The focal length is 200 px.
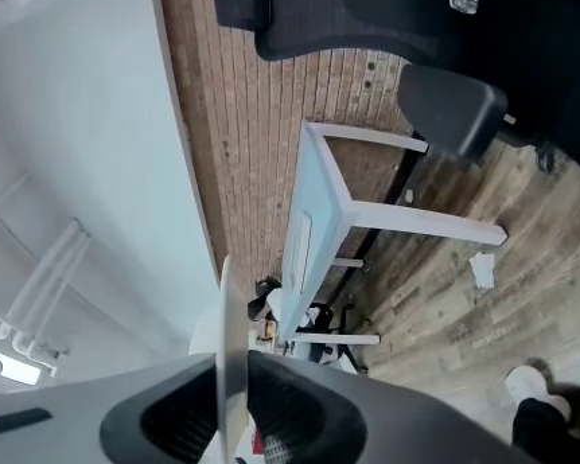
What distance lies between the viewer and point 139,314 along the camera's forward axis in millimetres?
2668

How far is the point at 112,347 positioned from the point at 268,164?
3.384 m

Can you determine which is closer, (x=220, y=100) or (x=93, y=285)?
(x=220, y=100)

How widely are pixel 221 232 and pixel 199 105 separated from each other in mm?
1029

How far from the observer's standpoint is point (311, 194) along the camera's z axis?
80.0 centimetres

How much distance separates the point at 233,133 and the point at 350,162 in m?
0.734

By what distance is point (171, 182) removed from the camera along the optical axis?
1.170 metres

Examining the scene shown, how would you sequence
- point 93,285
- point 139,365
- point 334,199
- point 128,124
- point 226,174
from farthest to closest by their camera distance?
1. point 139,365
2. point 93,285
3. point 226,174
4. point 128,124
5. point 334,199

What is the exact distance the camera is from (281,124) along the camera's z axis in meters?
1.112

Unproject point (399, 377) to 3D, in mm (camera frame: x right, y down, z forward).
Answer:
(740, 880, 1084)

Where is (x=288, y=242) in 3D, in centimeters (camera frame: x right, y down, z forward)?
(-0.8, 8.0, 152.7)

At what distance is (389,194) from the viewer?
1.448 meters

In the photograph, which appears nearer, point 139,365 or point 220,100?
point 220,100

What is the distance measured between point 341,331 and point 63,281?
8.695 ft

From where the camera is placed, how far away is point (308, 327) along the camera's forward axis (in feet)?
5.333

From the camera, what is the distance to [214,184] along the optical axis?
137.1cm

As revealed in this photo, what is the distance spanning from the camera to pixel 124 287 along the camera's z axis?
2.203 metres

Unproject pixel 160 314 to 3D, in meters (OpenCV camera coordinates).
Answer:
(-2.172, 1.415, 2.834)

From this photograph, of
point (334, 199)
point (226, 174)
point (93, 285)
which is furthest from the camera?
point (93, 285)

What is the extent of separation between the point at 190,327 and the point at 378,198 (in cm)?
366.1

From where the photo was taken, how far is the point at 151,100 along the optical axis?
80.9cm

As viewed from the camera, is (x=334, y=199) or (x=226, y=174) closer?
(x=334, y=199)

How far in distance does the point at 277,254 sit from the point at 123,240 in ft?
5.030
